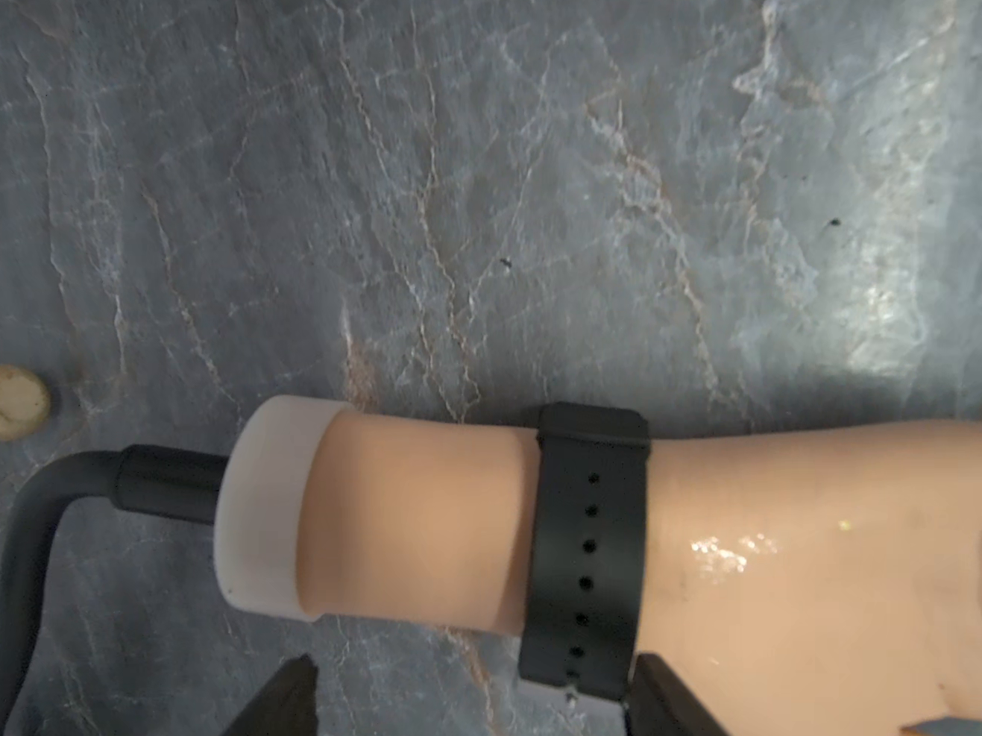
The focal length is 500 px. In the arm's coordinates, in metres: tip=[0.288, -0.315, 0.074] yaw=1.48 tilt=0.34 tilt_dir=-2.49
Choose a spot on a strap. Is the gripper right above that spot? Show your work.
Strap: pixel (588, 521)
Going straight down, the gripper lands at: (482, 622)
Gap right in the picture ≈ 0.022 m
Gap up in the picture ≈ 0.026 m
Picture right, in the arm's axes = (cos(yaw), sin(yaw)) = (cos(1.48), sin(1.48)) = (0.091, 0.996)
Picture up, in the arm's axes = (-sin(yaw), cos(yaw)) = (-0.996, 0.091)
Move = gap right × picture right + gap up × picture up = 0.022 × (0.091, 0.996) + 0.026 × (-0.996, 0.091) = (-0.024, 0.024) m
Target = tip + move = (0.288, -0.315) + (-0.024, 0.024) = (0.264, -0.291) m
Length of the move = √((-0.024)² + 0.024²) = 0.034 m
Lined up (within 0.02 m)? 0.034 ≥ 0.02, so no
